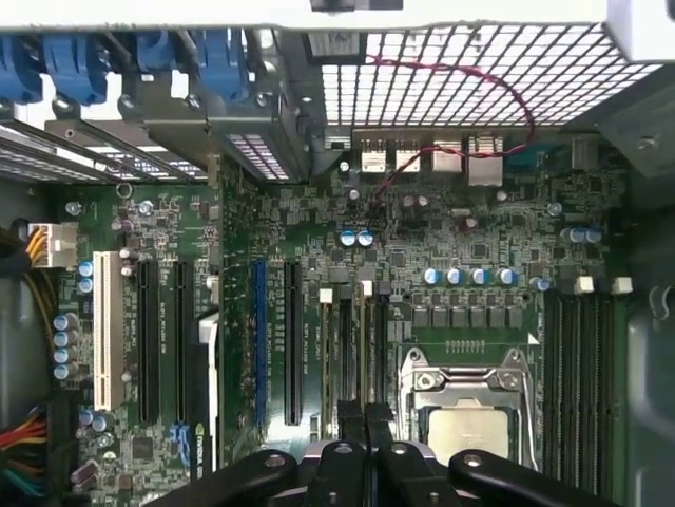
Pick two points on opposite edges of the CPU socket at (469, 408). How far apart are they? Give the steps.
Real size ≈ 7.5 cm
Opposite edges: (398, 408), (534, 408)
Size in the image = 534 − 398 = 136 px
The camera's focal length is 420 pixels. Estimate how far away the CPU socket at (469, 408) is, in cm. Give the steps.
Depth = focal length × real size / size in the image = 420 × 7.5 / 136 = 23.2 cm
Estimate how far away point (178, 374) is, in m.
0.233
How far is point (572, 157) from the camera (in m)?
0.208
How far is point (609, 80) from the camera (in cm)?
14.5
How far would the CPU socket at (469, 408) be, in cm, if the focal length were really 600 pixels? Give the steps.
Depth = focal length × real size / size in the image = 600 × 7.5 / 136 = 33.1 cm
